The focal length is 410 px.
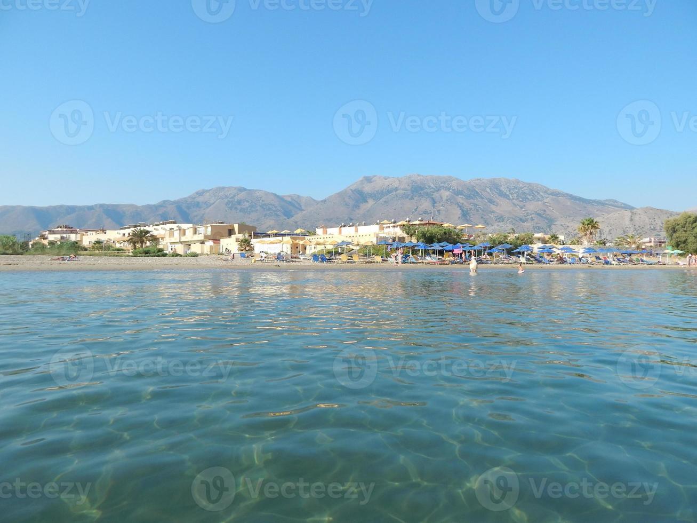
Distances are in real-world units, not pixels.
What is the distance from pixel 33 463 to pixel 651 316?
1538 cm

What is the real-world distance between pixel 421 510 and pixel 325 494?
0.75 metres

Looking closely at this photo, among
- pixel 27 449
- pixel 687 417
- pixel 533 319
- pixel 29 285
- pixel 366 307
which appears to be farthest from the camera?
pixel 29 285

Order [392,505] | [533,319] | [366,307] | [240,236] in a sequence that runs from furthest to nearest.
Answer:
[240,236] > [366,307] > [533,319] > [392,505]

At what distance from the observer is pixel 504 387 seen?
5668 mm

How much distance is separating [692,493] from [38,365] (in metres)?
8.49

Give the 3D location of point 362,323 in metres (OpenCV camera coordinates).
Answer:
(0.38, 1.64, 10.83)

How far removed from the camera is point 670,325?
437 inches

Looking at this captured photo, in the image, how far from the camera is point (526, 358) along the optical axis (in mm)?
7289

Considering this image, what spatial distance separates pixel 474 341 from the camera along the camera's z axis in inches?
341

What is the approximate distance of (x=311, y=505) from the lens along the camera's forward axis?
309 centimetres

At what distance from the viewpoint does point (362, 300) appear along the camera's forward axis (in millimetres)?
16203

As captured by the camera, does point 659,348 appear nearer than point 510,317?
Yes

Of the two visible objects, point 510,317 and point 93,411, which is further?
point 510,317

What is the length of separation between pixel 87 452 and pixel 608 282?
105 feet

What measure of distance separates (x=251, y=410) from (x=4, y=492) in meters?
2.24

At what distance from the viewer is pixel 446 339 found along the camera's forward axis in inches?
346

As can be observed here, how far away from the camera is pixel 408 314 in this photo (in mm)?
12672

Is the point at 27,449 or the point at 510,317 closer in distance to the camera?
the point at 27,449

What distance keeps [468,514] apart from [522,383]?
331 centimetres

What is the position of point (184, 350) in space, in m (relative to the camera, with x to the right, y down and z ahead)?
(-3.08, 1.67, 7.66)

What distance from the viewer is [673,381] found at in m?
6.11

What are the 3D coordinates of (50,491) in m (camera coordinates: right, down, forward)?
(-2.33, 1.80, 3.19)
